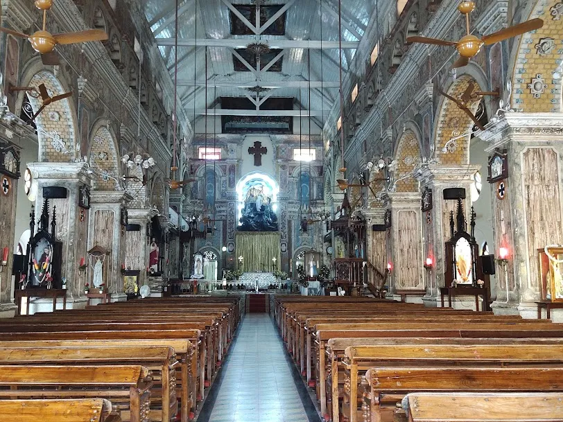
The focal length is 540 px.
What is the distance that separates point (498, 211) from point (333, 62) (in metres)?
15.7

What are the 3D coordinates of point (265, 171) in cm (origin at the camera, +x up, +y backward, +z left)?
(224, -3085, 93)

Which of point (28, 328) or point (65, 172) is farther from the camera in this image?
point (65, 172)

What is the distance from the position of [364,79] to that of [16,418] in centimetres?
1765

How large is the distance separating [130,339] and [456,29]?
8.68 meters

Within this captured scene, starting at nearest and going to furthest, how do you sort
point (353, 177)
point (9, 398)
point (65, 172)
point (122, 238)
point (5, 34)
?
point (9, 398), point (5, 34), point (65, 172), point (122, 238), point (353, 177)

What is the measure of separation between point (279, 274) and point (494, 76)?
20.9 m

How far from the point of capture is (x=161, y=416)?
4137 millimetres

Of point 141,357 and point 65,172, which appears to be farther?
point 65,172

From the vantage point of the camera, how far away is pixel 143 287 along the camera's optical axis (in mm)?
16852

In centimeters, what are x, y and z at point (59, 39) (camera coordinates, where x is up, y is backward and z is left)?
(199, -626, 257)

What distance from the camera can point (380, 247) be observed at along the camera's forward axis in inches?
684

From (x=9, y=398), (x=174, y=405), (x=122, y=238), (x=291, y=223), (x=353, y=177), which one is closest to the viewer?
(x=9, y=398)

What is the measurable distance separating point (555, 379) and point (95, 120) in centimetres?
1173

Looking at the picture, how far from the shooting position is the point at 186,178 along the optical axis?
2905 centimetres

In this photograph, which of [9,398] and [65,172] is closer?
[9,398]

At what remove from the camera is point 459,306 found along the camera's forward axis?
1147 cm

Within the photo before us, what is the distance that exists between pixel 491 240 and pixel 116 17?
498 inches

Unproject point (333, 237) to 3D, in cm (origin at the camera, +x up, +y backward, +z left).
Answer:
(-123, -2547, -245)

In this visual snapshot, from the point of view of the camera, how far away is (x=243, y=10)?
68.5ft

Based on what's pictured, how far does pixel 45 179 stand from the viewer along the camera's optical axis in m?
11.6

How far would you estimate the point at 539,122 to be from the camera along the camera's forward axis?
8435 millimetres

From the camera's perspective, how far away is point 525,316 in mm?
8125
